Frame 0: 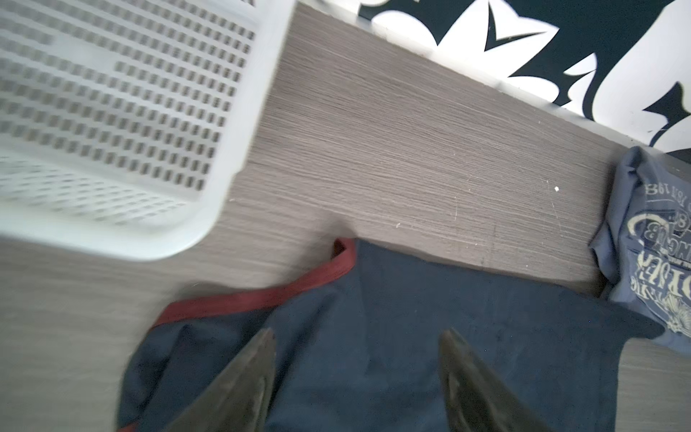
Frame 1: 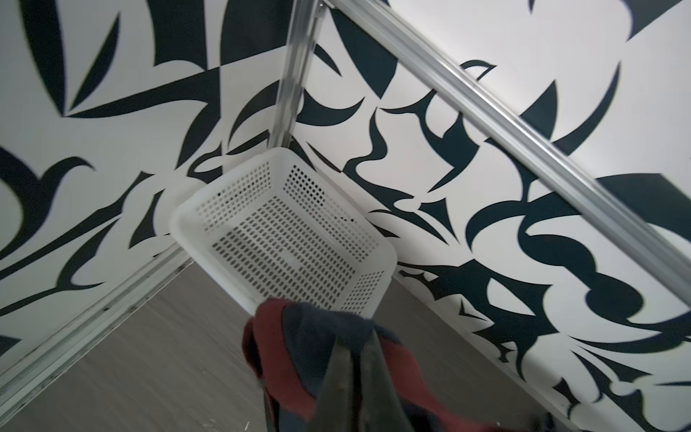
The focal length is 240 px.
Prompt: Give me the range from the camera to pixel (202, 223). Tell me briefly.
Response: In camera coordinates, pixel (202, 223) has a depth of 0.433m.

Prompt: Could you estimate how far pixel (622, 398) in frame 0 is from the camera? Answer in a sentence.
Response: Along the camera's viewing axis, pixel (622, 398) in frame 0 is 0.354m out.

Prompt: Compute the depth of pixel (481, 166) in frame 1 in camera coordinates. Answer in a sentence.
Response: The estimated depth of pixel (481, 166) in frame 1 from the camera is 0.392m.

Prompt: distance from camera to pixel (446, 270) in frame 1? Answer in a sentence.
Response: Looking through the camera, pixel (446, 270) in frame 1 is about 0.559m away.

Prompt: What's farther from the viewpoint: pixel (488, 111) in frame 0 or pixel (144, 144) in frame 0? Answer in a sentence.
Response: As for pixel (488, 111) in frame 0 and pixel (144, 144) in frame 0, the farther away is pixel (488, 111) in frame 0.

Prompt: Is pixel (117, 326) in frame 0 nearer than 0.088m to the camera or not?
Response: No

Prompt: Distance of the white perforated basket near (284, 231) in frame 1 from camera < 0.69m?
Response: Yes

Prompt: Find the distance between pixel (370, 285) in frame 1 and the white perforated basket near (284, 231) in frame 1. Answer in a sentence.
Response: The distance from pixel (370, 285) in frame 1 to the white perforated basket near (284, 231) in frame 1 is 0.220m.

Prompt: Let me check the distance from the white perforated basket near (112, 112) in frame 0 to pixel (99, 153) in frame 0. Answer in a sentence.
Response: A string stretched from the white perforated basket near (112, 112) in frame 0 to pixel (99, 153) in frame 0 would measure 0.038m.

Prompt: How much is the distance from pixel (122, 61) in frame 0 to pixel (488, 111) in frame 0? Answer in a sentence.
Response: The vector from pixel (122, 61) in frame 0 to pixel (488, 111) in frame 0 has a length of 0.427m.

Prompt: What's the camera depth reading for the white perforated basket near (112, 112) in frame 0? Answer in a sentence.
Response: The white perforated basket near (112, 112) in frame 0 sits 0.224m from the camera.

